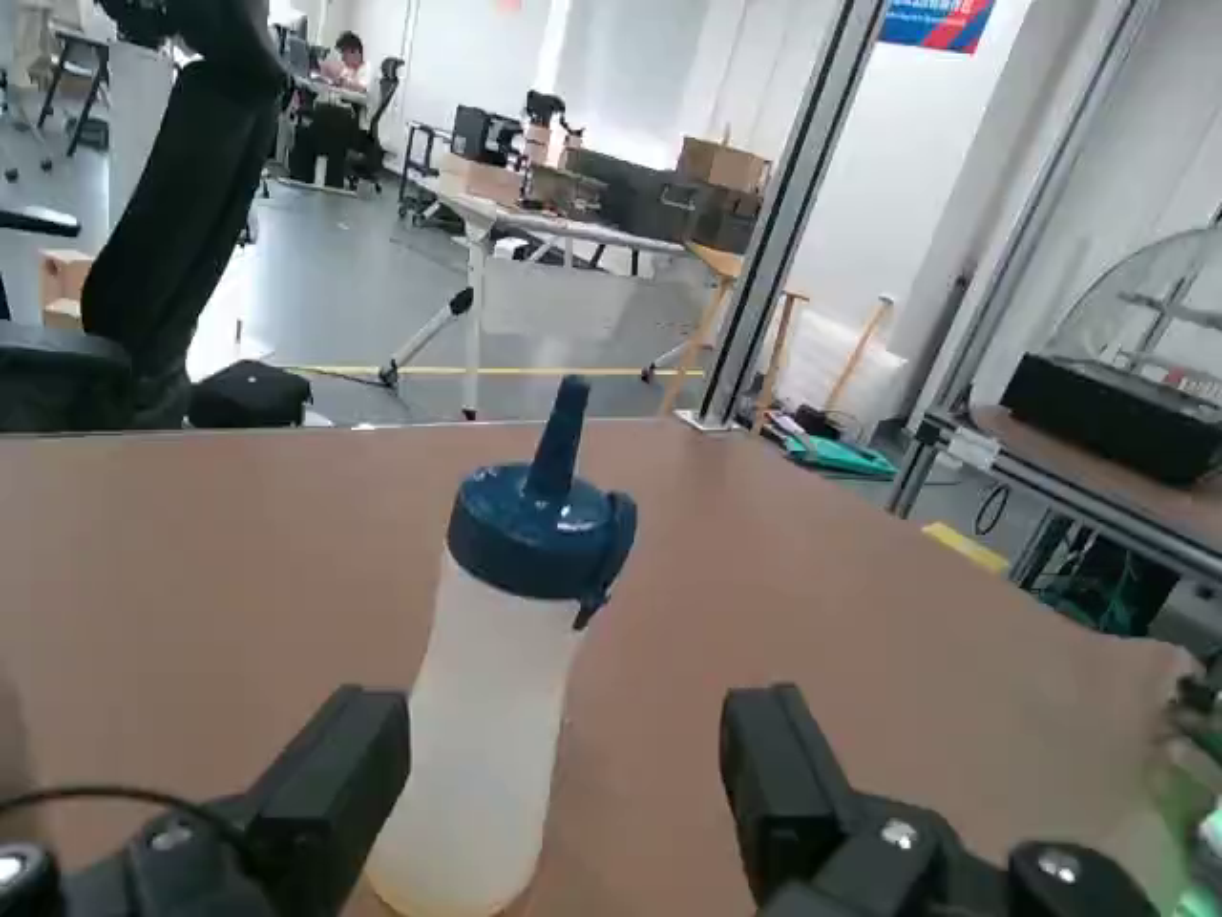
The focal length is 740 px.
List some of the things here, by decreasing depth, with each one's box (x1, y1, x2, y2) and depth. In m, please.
- black office chair: [348, 57, 405, 193], 5.715 m
- cardboard box: [676, 138, 771, 193], 2.949 m
- wooden stool: [659, 243, 810, 416], 2.663 m
- black box: [565, 149, 701, 243], 2.576 m
- cardboard box: [527, 164, 607, 220], 2.503 m
- white folding table: [378, 180, 685, 420], 2.442 m
- cardboard box: [439, 153, 523, 206], 2.363 m
- black box: [451, 105, 521, 168], 2.325 m
- cardboard box: [40, 250, 94, 309], 1.879 m
- black box: [189, 361, 311, 428], 1.738 m
- cardboard box: [42, 298, 84, 332], 1.563 m
- black box: [1002, 353, 1222, 485], 1.290 m
- black office chair: [0, 0, 286, 432], 0.943 m

